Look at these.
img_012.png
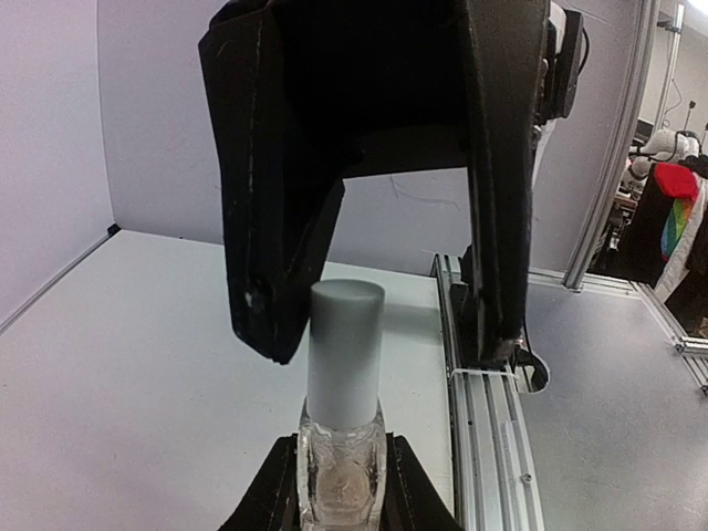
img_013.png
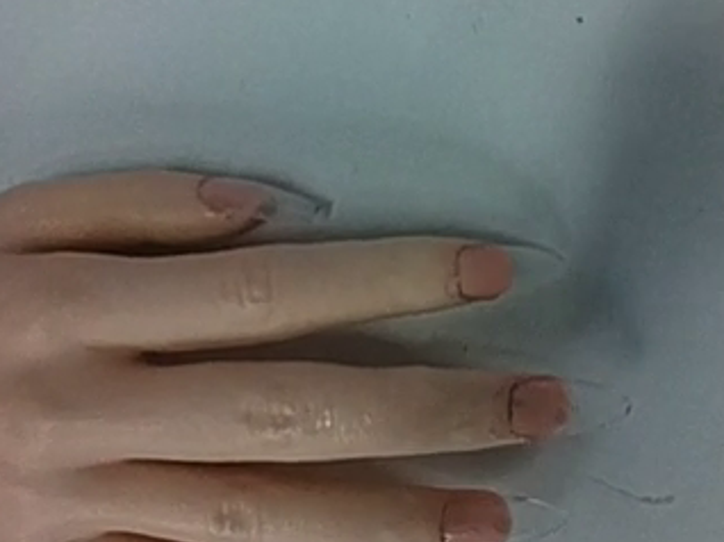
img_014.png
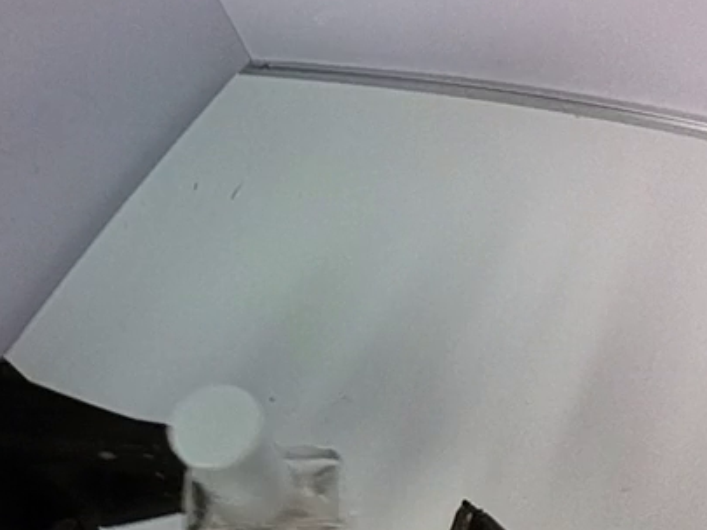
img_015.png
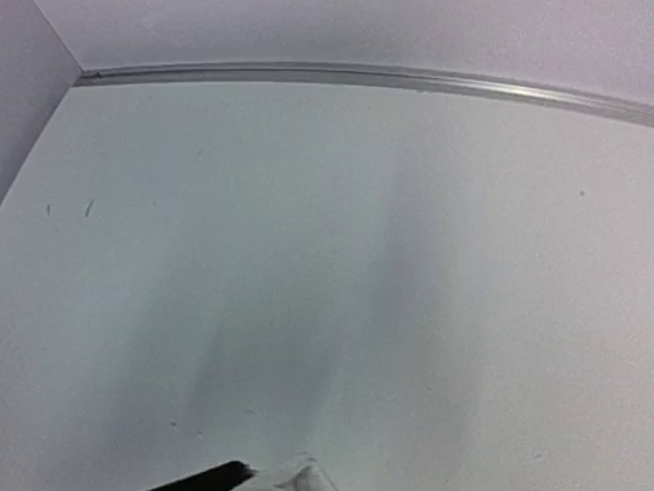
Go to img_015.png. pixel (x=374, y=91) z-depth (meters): 0.51
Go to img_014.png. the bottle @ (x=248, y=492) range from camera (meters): 0.10
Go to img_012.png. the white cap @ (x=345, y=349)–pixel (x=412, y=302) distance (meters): 0.58
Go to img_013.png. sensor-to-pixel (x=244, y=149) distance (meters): 0.17
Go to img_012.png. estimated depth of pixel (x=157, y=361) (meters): 0.46
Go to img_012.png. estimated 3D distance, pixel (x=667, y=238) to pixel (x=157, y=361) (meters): 1.52
